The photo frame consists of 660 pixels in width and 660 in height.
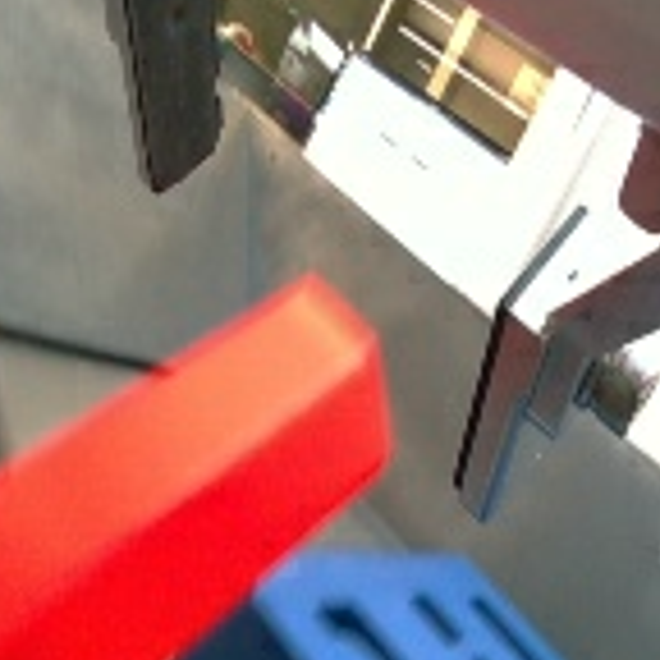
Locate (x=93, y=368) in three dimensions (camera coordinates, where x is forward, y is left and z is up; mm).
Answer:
(415, 139, -17)

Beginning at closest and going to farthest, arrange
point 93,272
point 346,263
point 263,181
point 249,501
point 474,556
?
1. point 249,501
2. point 93,272
3. point 474,556
4. point 346,263
5. point 263,181

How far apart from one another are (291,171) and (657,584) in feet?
1.27

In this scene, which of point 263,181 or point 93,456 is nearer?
point 93,456

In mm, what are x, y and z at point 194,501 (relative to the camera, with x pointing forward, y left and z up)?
(123, 24, -23)

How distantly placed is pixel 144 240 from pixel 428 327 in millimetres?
230

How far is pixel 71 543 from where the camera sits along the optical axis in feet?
0.37

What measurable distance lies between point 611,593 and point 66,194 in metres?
0.41

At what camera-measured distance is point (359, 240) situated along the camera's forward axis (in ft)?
2.02

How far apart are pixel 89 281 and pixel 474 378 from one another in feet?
0.96

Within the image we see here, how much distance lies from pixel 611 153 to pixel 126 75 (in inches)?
23.07

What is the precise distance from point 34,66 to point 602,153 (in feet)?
1.57

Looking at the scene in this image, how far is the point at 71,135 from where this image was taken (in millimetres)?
440

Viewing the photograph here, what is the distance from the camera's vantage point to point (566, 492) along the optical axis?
52.2 centimetres

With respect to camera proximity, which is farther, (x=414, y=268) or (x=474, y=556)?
(x=414, y=268)

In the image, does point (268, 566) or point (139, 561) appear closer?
point (139, 561)

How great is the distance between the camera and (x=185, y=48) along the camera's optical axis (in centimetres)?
15.5

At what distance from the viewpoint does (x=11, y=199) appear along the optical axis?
38.5 cm

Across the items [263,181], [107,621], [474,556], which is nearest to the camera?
[107,621]

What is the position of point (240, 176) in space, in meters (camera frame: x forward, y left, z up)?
(0.636, 0.079, 0.100)

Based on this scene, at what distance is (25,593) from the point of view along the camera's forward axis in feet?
0.34

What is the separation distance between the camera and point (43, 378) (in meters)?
0.36

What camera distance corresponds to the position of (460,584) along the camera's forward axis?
37.1cm
